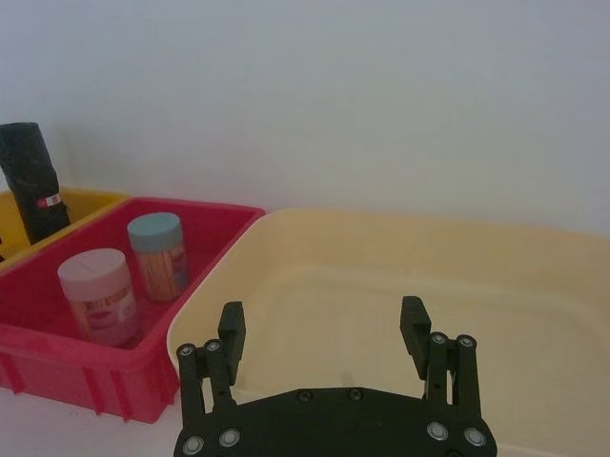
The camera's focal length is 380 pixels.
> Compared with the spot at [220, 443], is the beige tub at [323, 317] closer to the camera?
no
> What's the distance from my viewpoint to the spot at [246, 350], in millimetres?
about 323 millimetres
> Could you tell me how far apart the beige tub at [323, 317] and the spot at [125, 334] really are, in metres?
about 0.175 metres
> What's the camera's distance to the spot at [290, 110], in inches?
about 15.6 inches
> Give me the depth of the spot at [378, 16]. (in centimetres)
about 33.2 centimetres
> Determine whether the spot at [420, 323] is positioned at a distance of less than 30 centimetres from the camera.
yes
